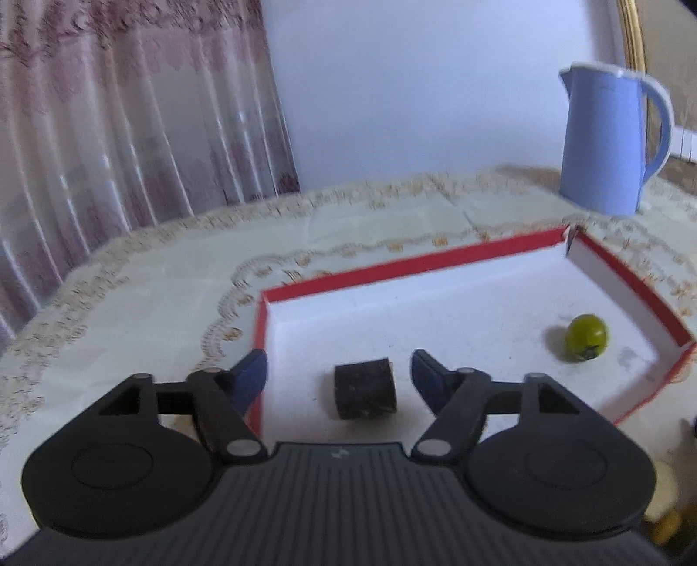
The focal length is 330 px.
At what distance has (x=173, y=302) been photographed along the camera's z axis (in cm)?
33.1

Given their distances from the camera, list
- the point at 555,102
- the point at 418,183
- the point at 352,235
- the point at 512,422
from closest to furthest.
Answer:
1. the point at 512,422
2. the point at 352,235
3. the point at 418,183
4. the point at 555,102

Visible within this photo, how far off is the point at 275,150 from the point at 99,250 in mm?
837

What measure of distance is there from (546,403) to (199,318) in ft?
0.99

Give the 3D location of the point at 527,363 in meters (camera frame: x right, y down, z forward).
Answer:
(0.131, 0.061, 0.194)

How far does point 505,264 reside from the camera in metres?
0.28

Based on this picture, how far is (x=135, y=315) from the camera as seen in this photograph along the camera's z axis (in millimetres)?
320

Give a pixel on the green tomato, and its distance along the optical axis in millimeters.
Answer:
(586,336), 171 millimeters

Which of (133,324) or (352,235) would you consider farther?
(352,235)

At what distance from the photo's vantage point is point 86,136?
547mm

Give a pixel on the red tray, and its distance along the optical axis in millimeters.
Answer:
(479, 250), 271 millimeters

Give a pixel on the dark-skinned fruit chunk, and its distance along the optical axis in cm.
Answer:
[365,389], 16.3 cm

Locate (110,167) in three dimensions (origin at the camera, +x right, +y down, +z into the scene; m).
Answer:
(-0.565, -0.266, 0.622)

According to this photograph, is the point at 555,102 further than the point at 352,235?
Yes

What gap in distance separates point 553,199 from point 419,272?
325mm

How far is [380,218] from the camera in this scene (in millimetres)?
428

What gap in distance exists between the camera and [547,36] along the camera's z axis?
61.8 cm

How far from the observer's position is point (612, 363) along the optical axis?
171 millimetres

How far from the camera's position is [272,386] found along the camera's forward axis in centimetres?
21.5
